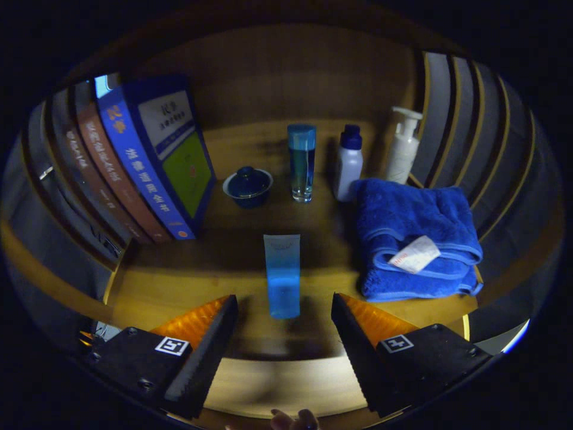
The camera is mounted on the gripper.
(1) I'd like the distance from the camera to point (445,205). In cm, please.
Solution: 18.6 cm
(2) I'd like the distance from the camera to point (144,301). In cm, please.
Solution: 18.8 cm
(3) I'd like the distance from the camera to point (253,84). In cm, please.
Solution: 24.7 cm
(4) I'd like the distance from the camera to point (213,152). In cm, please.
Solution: 34.4 cm
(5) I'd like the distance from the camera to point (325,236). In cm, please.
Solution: 25.8 cm
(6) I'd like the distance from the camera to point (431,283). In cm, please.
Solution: 14.3 cm
